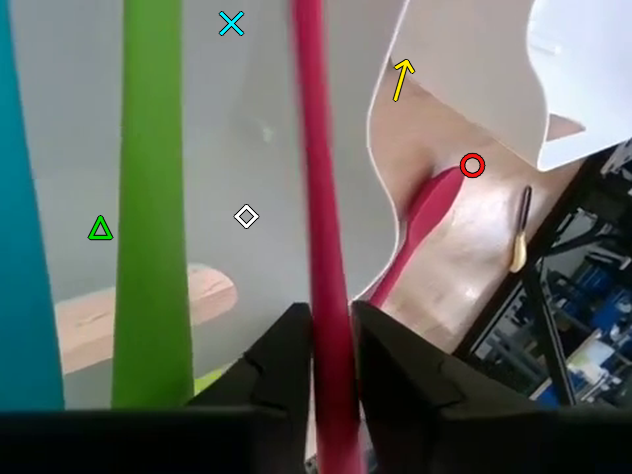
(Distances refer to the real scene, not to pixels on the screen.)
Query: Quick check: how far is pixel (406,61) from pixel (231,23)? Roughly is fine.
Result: 82 mm.
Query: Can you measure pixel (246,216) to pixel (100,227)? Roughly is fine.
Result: 70 mm.
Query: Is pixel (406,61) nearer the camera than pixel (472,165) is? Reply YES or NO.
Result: YES.
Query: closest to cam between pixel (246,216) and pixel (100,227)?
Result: Pixel (100,227).
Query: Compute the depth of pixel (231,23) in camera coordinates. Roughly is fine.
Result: 137 mm.
